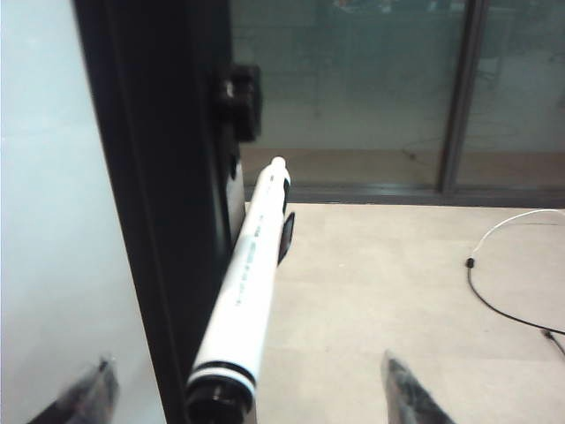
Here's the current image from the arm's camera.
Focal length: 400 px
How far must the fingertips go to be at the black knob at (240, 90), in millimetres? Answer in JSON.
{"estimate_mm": 71}
